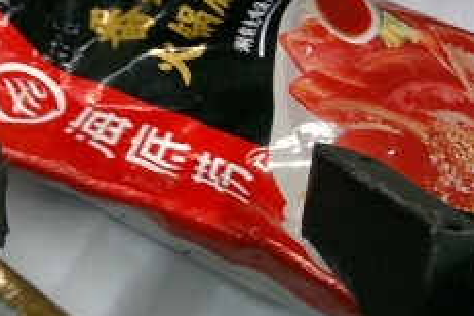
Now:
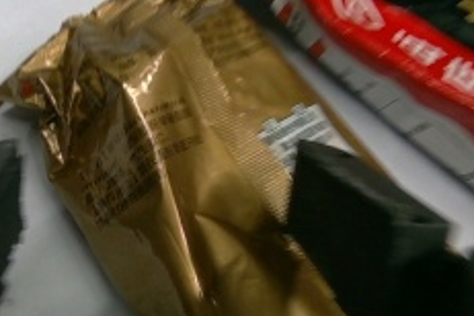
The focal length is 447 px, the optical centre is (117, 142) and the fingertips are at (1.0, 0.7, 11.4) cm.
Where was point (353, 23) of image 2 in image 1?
[18, 123]
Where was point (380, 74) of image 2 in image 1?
[53, 178]
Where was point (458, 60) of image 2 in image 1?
[144, 129]
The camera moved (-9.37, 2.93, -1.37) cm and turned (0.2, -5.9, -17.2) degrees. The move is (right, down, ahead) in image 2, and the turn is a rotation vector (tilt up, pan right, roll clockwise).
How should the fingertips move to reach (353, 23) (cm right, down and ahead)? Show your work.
In image 1: (18, 123)
Lens distortion: small
With the camera's turn undone = (18, 123) rotated by (-0.2, 5.9, 17.2) degrees = (74, 104)
Shift in x = 74 - 353 = -279 px
Pixels from centre = 74 - 117 = -43 px
Depth = (focal length * move right - pixels from centre * move ahead) / shift = (447 * (-9.37) - (-43) * (-1.37)) / (-279) = (-4188.39 - 58.91) / (-279) = -4247.3 / (-279) = 15.2 cm
Right of the camera = (x - centre x) * depth / focal length = (353 - 117) * 15.2 / 447 = 8.0 cm
Down from the camera = (y - centre y) * depth / focal length = (23 - 142) * 15.2 / 447 = -4.0 cm
From the fingertips = (right, down, depth) - fingertips = (8.0, -4.0, 15.2) - (1.0, 0.7, 11.4) = (7.0, -4.7, 3.8) cm
Between the fingers? no
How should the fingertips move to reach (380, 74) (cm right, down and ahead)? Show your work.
In image 1: (53, 178)
Lens distortion: small
With the camera's turn undone = (53, 178) rotated by (-0.2, 5.9, 17.2) degrees = (91, 166)
Shift in x = 91 - 380 = -289 px
Pixels from centre = 91 - 117 = -26 px
Depth = (focal length * move right - pixels from centre * move ahead) / shift = (447 * (-9.37) - (-26) * (-1.37)) / (-289) = (-4188.39 - 35.62) / (-289) = -4224.01 / (-289) = 14.6 cm
Right of the camera = (x - centre x) * depth / focal length = (380 - 117) * 14.6 / 447 = 8.6 cm
Down from the camera = (y - centre y) * depth / focal length = (74 - 142) * 14.6 / 447 = -2.2 cm
From the fingertips = (right, down, depth) - fingertips = (8.6, -2.2, 14.6) - (1.0, 0.7, 11.4) = (7.6, -2.9, 3.2) cm
Between the fingers? no
